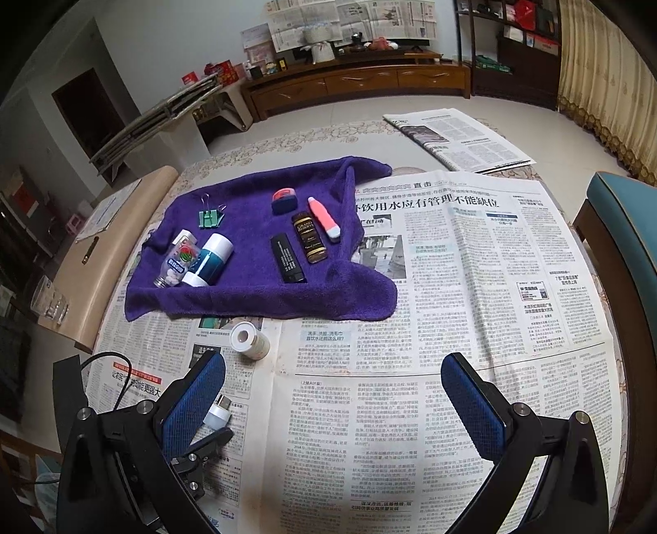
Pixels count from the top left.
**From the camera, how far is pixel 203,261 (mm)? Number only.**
277

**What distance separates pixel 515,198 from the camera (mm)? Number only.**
278

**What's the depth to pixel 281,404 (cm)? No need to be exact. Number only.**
20

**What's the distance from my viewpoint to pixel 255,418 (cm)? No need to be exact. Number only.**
20

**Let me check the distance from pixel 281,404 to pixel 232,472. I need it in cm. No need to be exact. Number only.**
9

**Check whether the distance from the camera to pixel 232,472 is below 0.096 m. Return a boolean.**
False

